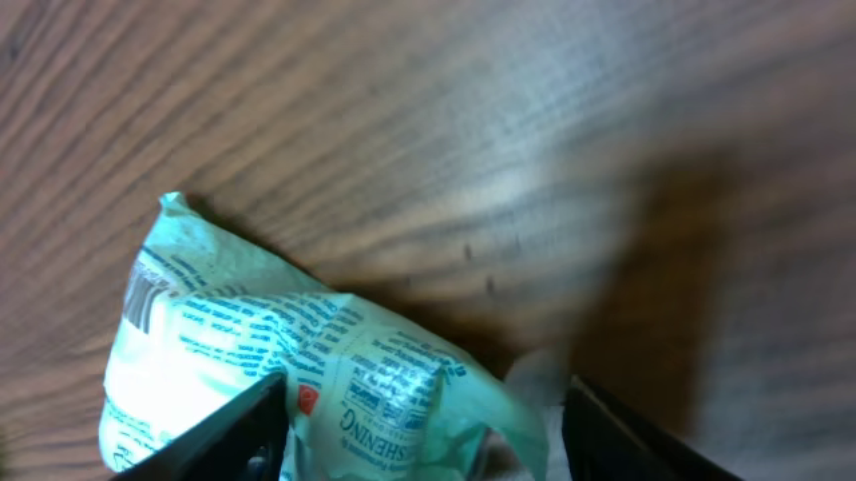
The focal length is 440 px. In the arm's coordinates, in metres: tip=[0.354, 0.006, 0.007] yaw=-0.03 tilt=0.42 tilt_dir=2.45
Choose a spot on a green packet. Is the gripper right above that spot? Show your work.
Green packet: at (233, 319)
Going straight down, the gripper lands at: (423, 397)
Error right in the picture ≈ -0.044 m
Error up in the picture ≈ 0.015 m
Picture right, in the arm's axes = (cos(yaw), sin(yaw)) = (cos(-0.03), sin(-0.03)) = (1.000, -0.030)
Picture up, in the arm's axes = (-sin(yaw), cos(yaw)) = (0.030, 1.000)
Move = error right × picture right + error up × picture up = -0.044 × (1.000, -0.030) + 0.015 × (0.030, 1.000) = (-0.044, 0.016) m
Target = tip + move = (0.354, 0.006) + (-0.044, 0.016) = (0.310, 0.022) m
Distance to move = √((-0.044)² + 0.016²) = 0.047 m
Lined up (within 0.02 m)? 0.047 ≥ 0.02, so no
